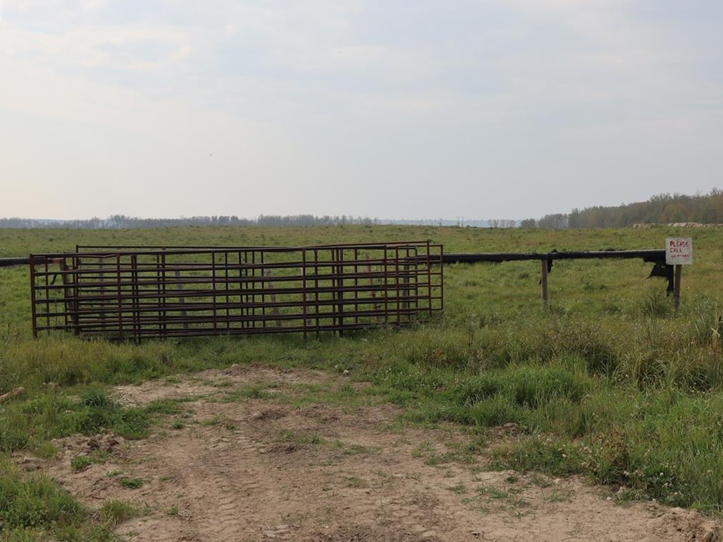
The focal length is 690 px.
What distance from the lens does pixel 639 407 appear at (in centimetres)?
704

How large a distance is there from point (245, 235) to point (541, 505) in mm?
55989

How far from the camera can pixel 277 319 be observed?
44.1 feet

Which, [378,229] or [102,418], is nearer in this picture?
[102,418]

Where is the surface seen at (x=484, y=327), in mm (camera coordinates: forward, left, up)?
(12503, -2283, -1035)

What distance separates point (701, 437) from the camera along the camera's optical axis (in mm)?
5922

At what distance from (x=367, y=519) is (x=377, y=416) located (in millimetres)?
2930

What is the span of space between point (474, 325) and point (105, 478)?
24.5 ft

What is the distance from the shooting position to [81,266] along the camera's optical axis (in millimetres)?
15396

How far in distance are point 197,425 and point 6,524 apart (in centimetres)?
283

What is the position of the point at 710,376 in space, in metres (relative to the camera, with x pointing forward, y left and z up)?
(7.86, -4.17, -1.27)

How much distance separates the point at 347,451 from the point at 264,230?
224 ft

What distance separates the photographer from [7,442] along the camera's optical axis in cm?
714

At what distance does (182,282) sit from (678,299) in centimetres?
1018

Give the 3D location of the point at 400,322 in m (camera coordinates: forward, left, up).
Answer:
(13.94, -0.80, -1.05)

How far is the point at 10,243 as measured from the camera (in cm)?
4834

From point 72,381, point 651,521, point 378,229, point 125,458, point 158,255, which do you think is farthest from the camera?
point 378,229

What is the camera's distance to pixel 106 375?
34.4 feet

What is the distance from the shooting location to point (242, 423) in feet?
26.6

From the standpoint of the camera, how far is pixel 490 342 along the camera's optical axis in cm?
1038

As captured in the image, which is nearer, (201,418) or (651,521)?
(651,521)

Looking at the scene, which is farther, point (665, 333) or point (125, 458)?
point (665, 333)

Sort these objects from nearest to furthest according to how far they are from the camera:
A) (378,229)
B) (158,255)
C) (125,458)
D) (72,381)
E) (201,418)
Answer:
(125,458), (201,418), (72,381), (158,255), (378,229)
